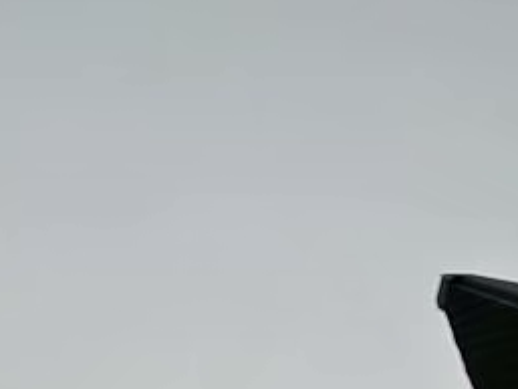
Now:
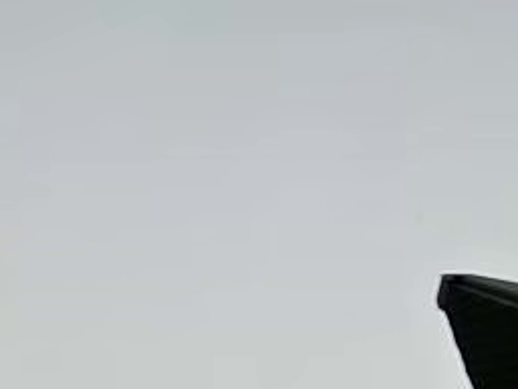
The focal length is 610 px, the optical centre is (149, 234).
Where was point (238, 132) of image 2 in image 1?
[159, 209]
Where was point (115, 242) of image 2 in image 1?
[41, 322]
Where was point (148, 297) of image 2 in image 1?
[75, 376]
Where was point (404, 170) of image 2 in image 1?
[315, 243]
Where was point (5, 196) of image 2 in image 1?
out of view
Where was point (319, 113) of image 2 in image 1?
[234, 191]
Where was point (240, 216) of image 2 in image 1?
[164, 292]
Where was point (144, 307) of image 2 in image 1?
[71, 387]
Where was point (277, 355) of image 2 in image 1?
out of view
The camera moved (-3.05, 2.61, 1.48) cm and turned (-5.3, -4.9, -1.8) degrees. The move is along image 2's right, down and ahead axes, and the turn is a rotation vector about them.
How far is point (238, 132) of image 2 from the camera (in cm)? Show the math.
Match in image 1: (159, 209)
Lens distortion: small
Corrected for the turn = (159, 209) rotated by (5.3, 4.9, 1.8) degrees = (213, 153)
Parallax in x = 213 − 238 = -25 px
Pixels from centre = 213 − 149 = 64 px
Depth = (focal length × move right − pixels from centre × move ahead) ÷ parallax = (610 × (-3.05) − 64 × 1.48) ÷ (-25) = (-1860.5 − 94.72) ÷ (-25) = -1955.22 ÷ (-25) = 78.2 cm
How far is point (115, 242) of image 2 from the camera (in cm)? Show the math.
Match in image 1: (41, 322)
Lens distortion: small
Corrected for the turn = (41, 322) rotated by (5.3, 4.9, 1.8) degrees = (93, 262)
Parallax in x = 93 − 115 = -22 px
Pixels from centre = 93 − 149 = -56 px
Depth = (focal length × move right − pixels from centre × move ahead) ÷ parallax = (610 × (-3.05) − (-56) × 1.48) ÷ (-22) = (-1860.5 − (-82.88)) ÷ (-22) = -1777.62 ÷ (-22) = 80.8 cm
